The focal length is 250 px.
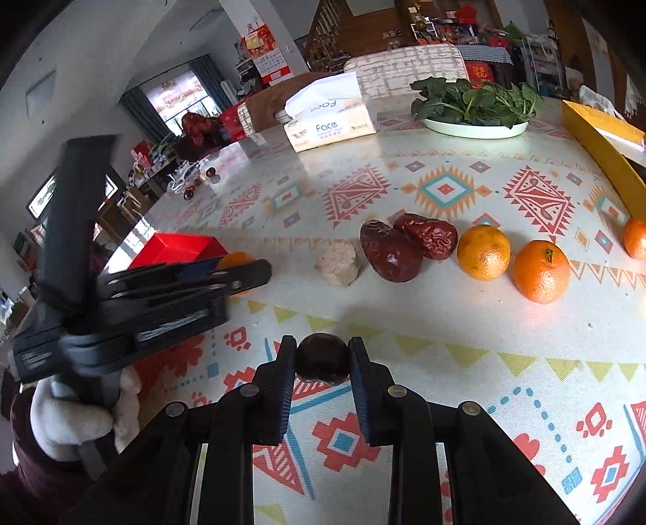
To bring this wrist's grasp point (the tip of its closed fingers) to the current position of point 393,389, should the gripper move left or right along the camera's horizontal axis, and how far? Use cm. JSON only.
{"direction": "right", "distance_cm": 2.5}

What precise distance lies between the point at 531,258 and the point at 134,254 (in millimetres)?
682

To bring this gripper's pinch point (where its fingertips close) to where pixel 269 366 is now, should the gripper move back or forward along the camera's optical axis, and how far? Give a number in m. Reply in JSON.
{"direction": "back", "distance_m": 0.036}

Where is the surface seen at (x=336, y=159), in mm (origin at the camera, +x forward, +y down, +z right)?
(309, -162, 24)

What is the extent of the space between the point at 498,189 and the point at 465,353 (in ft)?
0.499

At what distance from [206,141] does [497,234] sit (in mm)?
3970

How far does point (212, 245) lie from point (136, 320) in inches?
6.33

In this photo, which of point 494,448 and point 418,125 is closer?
point 494,448

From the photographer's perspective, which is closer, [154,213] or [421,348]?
[421,348]

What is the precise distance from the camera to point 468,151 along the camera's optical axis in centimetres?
21.4

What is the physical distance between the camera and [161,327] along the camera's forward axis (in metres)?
0.083

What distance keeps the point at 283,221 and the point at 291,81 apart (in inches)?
31.57

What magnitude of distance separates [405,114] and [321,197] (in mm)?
264

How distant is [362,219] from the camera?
20.7cm

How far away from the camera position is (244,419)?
2.54 inches

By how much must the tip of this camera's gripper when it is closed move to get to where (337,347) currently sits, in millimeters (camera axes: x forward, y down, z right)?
(-19, -5, 7)

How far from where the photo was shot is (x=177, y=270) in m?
0.166

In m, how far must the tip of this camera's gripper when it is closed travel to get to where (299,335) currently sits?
0.034

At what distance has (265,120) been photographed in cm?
84.1

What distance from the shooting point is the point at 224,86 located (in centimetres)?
488.3

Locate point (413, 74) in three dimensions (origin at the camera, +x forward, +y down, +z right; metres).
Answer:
(0.547, -0.650, 0.300)

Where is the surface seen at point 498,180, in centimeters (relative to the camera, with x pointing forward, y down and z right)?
(17.1, -9.1, 16.5)

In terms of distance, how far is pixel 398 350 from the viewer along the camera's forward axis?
127 millimetres

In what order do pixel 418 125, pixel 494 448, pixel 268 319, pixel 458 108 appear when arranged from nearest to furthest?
pixel 494 448 → pixel 268 319 → pixel 458 108 → pixel 418 125

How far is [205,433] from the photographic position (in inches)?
2.36

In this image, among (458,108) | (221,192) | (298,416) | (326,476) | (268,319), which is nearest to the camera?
(326,476)

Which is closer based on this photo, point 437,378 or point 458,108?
point 437,378
